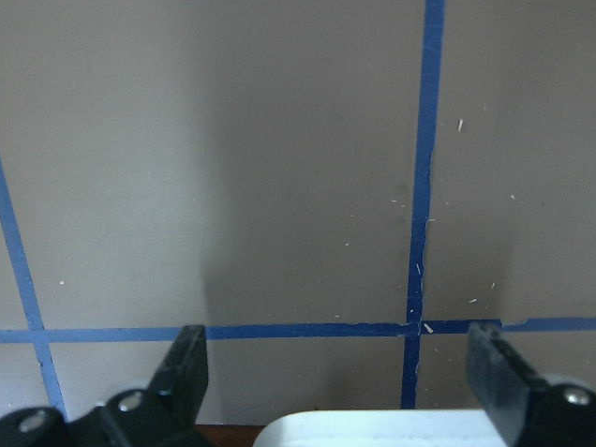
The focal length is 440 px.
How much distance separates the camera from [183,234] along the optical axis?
258 millimetres

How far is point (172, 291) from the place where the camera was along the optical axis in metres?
0.270

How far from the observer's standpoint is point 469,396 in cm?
28.9

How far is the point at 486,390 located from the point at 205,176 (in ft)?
0.580

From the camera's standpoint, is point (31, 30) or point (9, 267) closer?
point (31, 30)

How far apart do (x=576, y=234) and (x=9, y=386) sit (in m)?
0.374

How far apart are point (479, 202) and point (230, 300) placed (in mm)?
157

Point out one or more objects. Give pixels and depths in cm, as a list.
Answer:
- handle (373, 432): 12.5 cm

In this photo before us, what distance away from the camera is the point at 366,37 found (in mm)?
219

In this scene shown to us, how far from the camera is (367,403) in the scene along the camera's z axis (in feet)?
0.963

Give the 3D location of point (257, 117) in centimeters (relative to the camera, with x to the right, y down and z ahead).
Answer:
(-2.2, -5.7, 23.4)

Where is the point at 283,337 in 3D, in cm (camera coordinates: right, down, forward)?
(-0.9, 7.3, 27.9)

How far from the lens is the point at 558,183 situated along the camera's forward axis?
0.787ft

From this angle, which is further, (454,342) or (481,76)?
(454,342)

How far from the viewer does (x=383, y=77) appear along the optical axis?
22.5 centimetres

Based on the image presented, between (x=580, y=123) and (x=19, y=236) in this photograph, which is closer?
(x=580, y=123)

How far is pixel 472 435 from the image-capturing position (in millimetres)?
124

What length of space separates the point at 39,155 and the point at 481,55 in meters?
0.242
